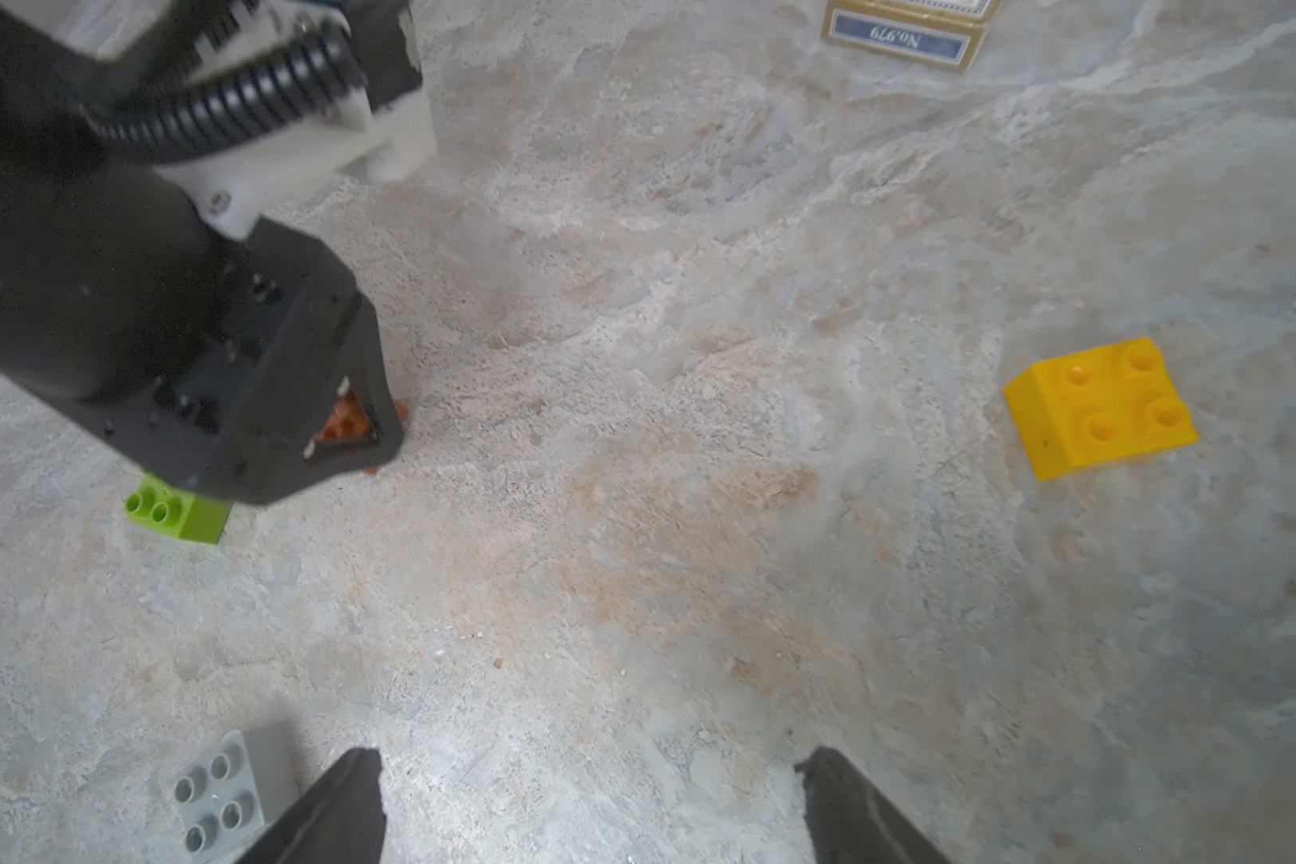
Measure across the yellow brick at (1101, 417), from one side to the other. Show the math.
Physical size ~ 3.1 cm
Opposite edges: (1085, 351), (1112, 460)
Size in the image = sqrt((1112 - 1085)**2 + (460 - 351)**2) = 112 px
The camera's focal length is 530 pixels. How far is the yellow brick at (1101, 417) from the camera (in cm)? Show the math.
Depth = focal length * physical size / size in the image = 530 * 3.1 / 112 = 14.7 cm
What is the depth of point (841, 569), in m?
0.182
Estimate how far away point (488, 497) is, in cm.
21.9
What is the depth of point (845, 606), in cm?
17.9
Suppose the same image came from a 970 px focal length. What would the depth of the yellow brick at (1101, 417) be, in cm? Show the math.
Depth = focal length * physical size / size in the image = 970 * 3.1 / 112 = 26.8 cm
